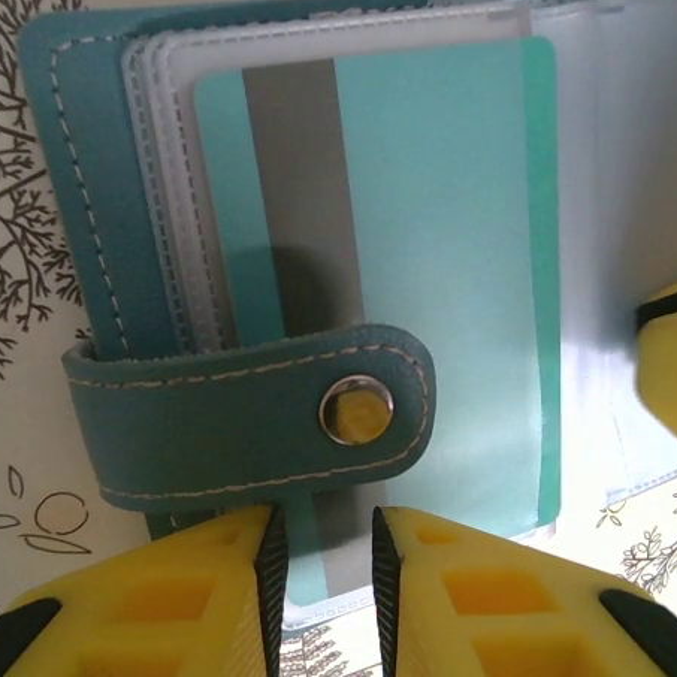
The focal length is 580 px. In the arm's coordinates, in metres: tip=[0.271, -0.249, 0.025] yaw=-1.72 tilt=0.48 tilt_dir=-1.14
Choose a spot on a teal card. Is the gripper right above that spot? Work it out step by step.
Teal card: at (434, 229)
Spot straight below the gripper: (325, 526)
Gap right in the picture ~ 0.017 m
Gap up in the picture ~ 0.048 m
Picture right, in the arm's axes = (cos(yaw), sin(yaw)) = (cos(-1.72), sin(-1.72)) = (-0.149, -0.989)
Picture up, in the arm's axes = (-sin(yaw), cos(yaw)) = (0.989, -0.149)
Move = gap right * picture right + gap up * picture up = 0.017 * (-0.149, -0.989) + 0.048 * (0.989, -0.149) = (0.045, -0.024) m
Target = tip + move = (0.271, -0.249) + (0.045, -0.024) = (0.316, -0.273) m
Length of the move = sqrt(0.045**2 + (-0.024)**2) = 0.051 m
Lined up (within 0.02 m)? 0.051 >= 0.02, so no
